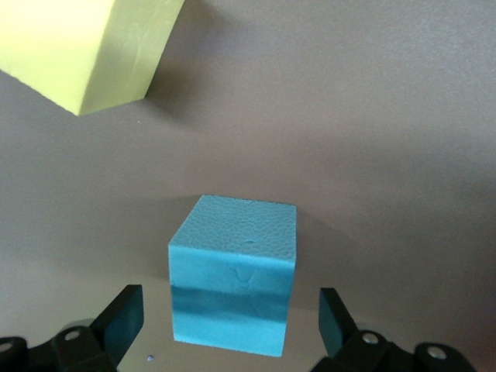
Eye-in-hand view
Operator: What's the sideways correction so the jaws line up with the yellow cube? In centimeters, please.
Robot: 4.8cm left.
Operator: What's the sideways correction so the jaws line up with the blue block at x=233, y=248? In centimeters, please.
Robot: 0.3cm right.
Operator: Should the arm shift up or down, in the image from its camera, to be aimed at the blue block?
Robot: Up.
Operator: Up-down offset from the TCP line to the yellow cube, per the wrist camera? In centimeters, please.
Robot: 11.6cm up.
